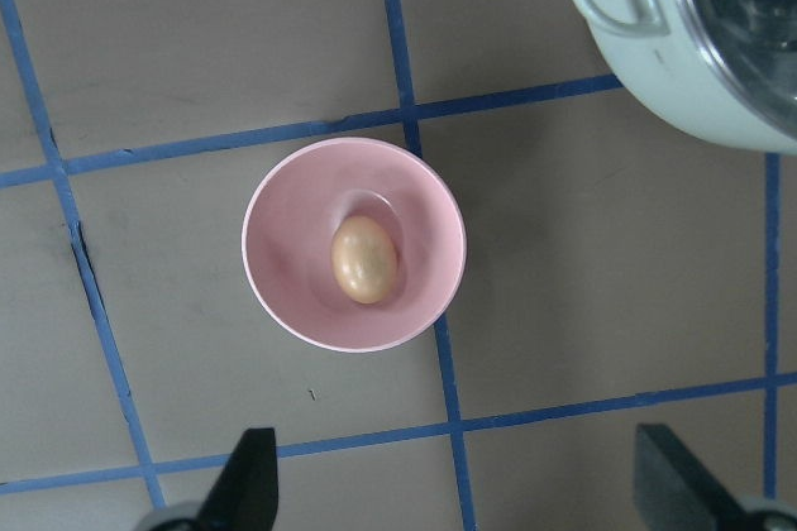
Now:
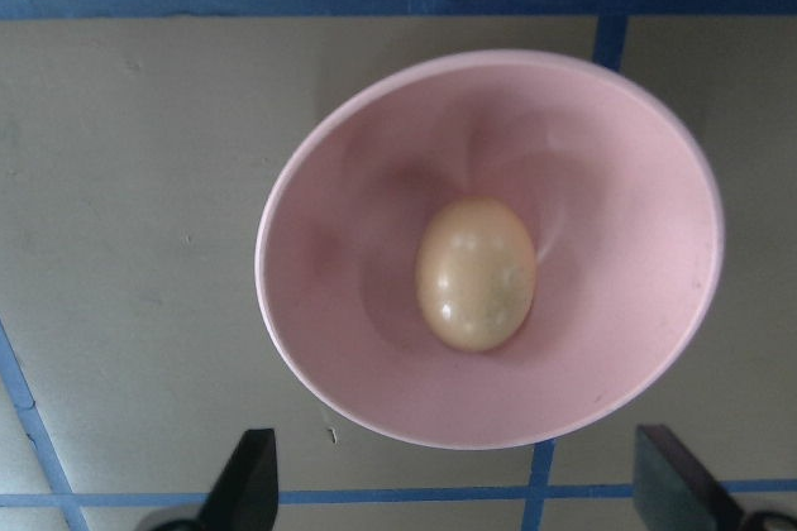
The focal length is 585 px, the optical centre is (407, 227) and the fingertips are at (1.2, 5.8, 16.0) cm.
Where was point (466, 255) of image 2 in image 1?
[352, 247]
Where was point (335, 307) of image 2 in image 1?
[294, 289]
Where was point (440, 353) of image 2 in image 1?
[358, 313]
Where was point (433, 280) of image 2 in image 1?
[340, 266]
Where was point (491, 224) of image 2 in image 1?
[363, 228]
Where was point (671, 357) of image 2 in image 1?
[457, 281]
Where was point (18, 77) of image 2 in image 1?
[128, 193]
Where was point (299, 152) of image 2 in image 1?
[254, 197]
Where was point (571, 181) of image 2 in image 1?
[407, 205]
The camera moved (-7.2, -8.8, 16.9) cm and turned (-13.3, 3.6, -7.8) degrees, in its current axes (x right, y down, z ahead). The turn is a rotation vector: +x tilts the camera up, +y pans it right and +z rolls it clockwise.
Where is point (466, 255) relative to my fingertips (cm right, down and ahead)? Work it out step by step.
Same point in image 1: (352, 247)
Lens distortion: small
With the camera's turn undone = (352, 247) rotated by (13.3, -3.6, 7.8) degrees = (320, 99)
Disparity in y = 99 - 255 = -156 px
Pixels from centre = 99 - 227 = -128 px
Depth = (focal length * move down - pixels from centre * move ahead) / disparity = (585 * (-8.8) - (-128) * 16.9) / (-156) = (-5148 - (-2163.2)) / (-156) = -2984.8 / (-156) = 19.1 cm
Right of the camera = (x - centre x) * depth / focal length = (466 - 407) * 19.1 / 585 = 1.9 cm
Down from the camera = (y - centre y) * depth / focal length = (255 - 227) * 19.1 / 585 = 0.9 cm
Offset = (right, down, depth) - fingertips = (1.9, 0.9, 19.1) - (1.2, 5.8, 16.0) = (0.7, -4.9, 3.1) cm
Would the fingertips close on that exact spot? no
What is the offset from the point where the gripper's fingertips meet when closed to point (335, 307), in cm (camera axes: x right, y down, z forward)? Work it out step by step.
Same point in image 1: (294, 289)
Lens distortion: small
With the camera's turn undone = (294, 289) rotated by (13.3, -3.6, 7.8) degrees = (256, 134)
Disparity in y = 134 - 307 = -173 px
Pixels from centre = 134 - 227 = -93 px
Depth = (focal length * move down - pixels from centre * move ahead) / disparity = (585 * (-8.8) - (-93) * 16.9) / (-173) = (-5148 - (-1571.7)) / (-173) = -3576.3 / (-173) = 20.7 cm
Right of the camera = (x - centre x) * depth / focal length = (335 - 407) * 20.7 / 585 = -2.5 cm
Down from the camera = (y - centre y) * depth / focal length = (307 - 227) * 20.7 / 585 = 2.8 cm
Offset = (right, down, depth) - fingertips = (-2.5, 2.8, 20.7) - (1.2, 5.8, 16.0) = (-3.7, -3.0, 4.7) cm
Would the fingertips close on that exact spot? no
